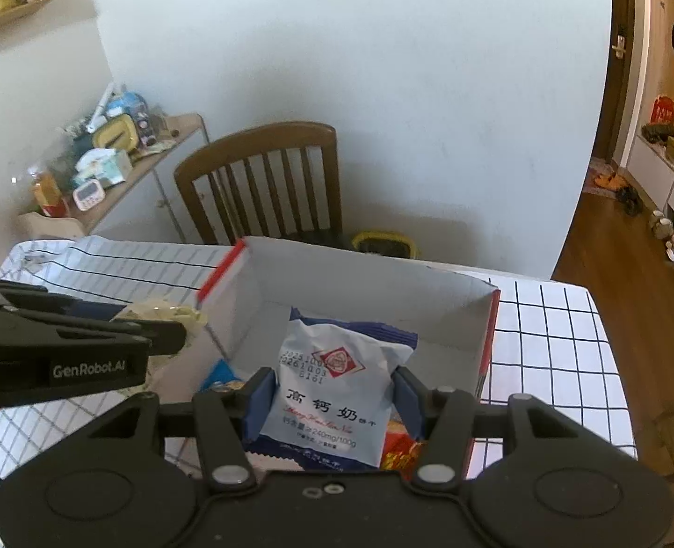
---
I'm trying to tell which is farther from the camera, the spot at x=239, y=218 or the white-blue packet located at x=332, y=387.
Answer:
the spot at x=239, y=218
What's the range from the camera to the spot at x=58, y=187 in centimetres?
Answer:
approx. 68.1 cm
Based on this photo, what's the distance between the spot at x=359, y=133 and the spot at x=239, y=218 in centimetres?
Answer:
approx. 45.0 cm
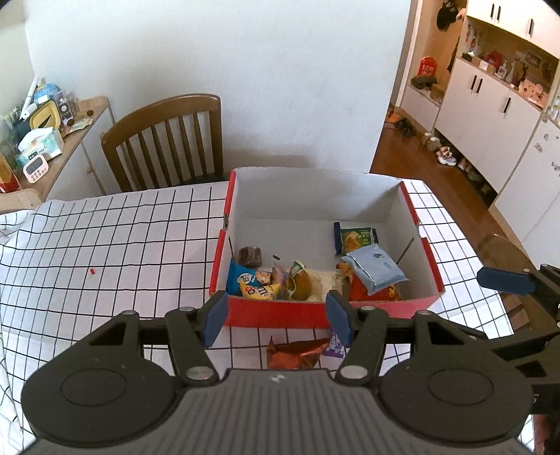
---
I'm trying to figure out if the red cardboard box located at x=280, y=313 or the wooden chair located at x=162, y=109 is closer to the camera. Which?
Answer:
the red cardboard box
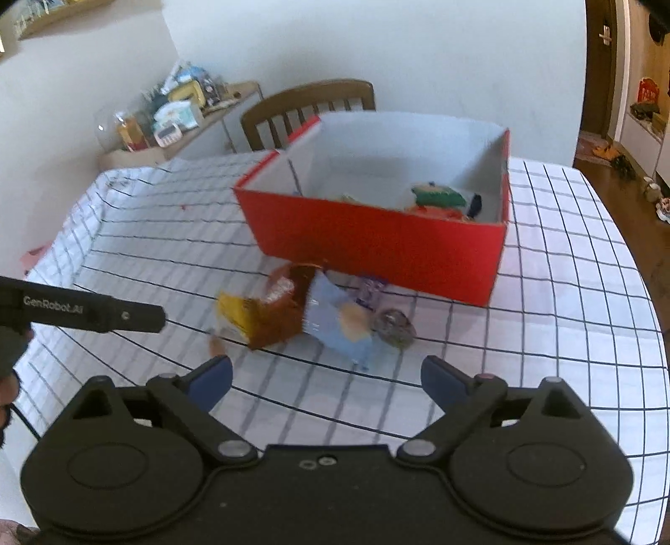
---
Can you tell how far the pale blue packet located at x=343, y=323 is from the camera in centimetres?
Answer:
approx. 24.6 cm
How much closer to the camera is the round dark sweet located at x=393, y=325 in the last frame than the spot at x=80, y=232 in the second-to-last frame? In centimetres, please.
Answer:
16.6 cm
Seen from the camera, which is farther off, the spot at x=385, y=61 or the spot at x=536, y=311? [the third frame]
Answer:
the spot at x=385, y=61
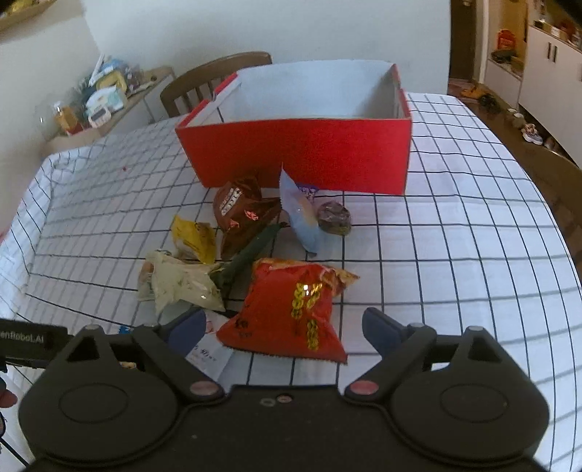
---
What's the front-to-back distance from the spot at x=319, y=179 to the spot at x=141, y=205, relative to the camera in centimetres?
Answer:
approx. 8.2 cm
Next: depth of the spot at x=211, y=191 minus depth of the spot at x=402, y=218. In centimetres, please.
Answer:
approx. 9.1 cm
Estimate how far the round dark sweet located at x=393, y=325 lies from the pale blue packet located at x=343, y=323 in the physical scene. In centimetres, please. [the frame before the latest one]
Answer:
approx. 4.7 cm
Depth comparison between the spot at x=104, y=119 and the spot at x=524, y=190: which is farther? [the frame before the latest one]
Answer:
the spot at x=104, y=119
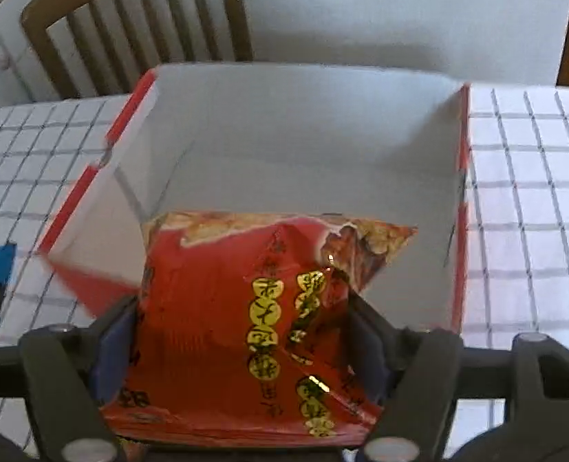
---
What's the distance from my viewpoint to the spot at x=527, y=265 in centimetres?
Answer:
approx. 38.9 cm
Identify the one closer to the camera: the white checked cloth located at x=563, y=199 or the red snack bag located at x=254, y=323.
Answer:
the red snack bag
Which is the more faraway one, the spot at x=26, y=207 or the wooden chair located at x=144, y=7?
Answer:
the wooden chair located at x=144, y=7
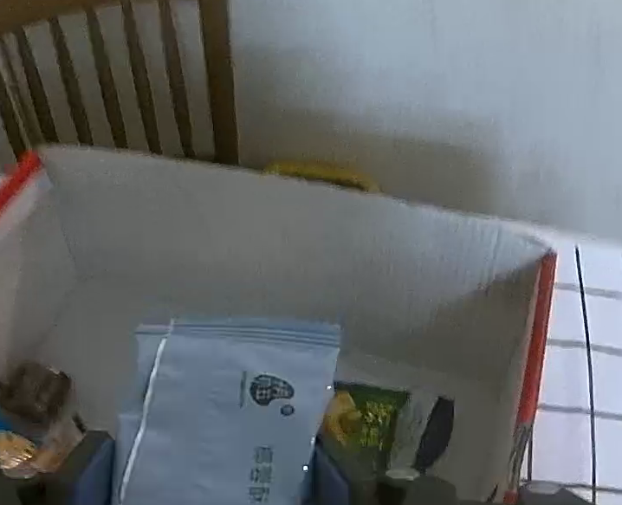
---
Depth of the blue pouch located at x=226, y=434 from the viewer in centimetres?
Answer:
approx. 13.4 cm
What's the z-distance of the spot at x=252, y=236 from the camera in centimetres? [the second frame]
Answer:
approx. 44.4 cm
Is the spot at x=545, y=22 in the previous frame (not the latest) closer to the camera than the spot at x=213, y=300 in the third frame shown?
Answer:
no
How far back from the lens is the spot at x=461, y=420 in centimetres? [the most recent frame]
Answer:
approx. 33.4 cm
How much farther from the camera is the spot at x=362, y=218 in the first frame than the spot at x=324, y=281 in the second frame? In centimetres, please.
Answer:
89.6 cm
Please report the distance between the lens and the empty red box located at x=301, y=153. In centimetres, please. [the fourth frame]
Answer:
approx. 28.7 cm
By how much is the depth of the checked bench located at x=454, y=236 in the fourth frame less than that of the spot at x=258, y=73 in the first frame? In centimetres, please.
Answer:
66.0 cm
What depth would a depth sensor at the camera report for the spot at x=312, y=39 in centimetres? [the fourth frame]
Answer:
approx. 88.6 cm
